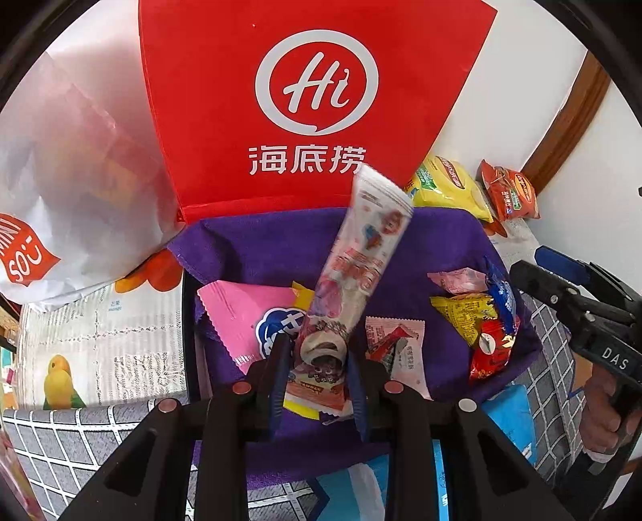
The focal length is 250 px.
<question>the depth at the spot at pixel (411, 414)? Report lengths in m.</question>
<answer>0.061 metres.</answer>
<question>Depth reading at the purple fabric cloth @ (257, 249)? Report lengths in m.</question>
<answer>0.226 metres.</answer>
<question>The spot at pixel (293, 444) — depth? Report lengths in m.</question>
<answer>0.144 metres.</answer>
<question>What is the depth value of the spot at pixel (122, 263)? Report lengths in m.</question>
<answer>0.180 metres.</answer>
